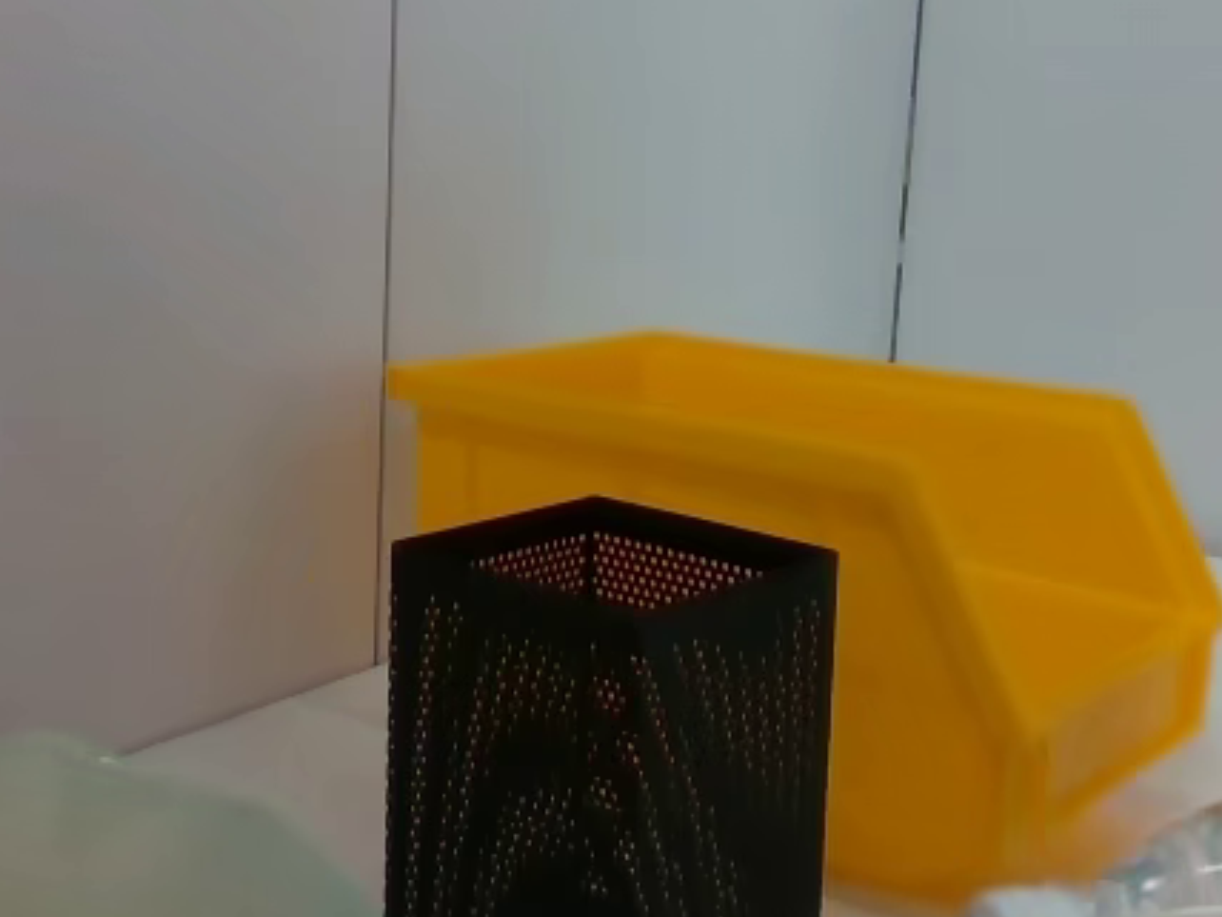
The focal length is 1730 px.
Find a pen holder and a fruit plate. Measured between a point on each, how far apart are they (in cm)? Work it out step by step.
Pen holder: at (606, 769), depth ≈ 33.9 cm
Fruit plate: at (15, 869), depth ≈ 38.2 cm
Offset in the image plane ≈ 13.0 cm
Depth offset = 38.2 - 33.9 = 4.3 cm
Straight-line distance = √(offset in the image plane² + depth offset²) = √(13.0² + 4.3²) = 13.7 cm
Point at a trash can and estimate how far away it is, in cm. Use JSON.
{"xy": [869, 555], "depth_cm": 43.8}
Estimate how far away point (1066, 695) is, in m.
0.432
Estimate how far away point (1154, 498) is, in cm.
51.8
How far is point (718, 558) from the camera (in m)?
0.399
